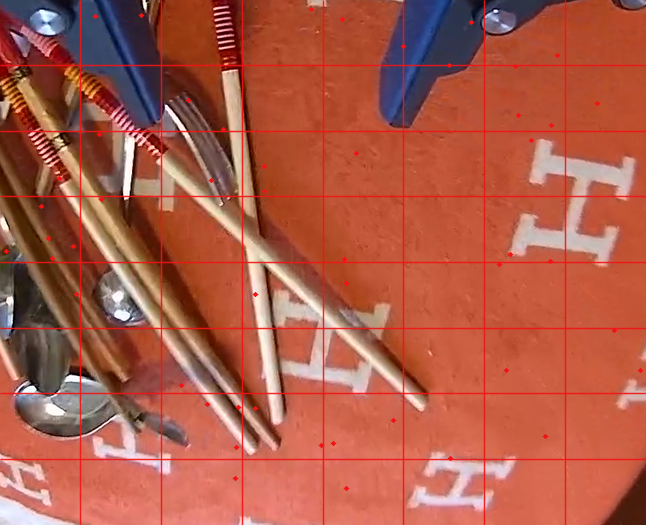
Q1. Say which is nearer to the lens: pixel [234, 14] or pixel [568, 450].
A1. Pixel [234, 14].

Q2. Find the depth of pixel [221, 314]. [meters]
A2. 0.197 m.

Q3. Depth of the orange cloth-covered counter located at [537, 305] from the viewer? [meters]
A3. 0.187 m.

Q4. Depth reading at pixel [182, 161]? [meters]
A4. 0.161 m.

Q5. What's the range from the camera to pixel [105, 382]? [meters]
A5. 0.193 m.

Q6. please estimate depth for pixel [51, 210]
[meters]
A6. 0.183 m.

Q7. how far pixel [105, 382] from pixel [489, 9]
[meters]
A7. 0.196 m.

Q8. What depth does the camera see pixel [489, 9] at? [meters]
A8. 0.073 m.

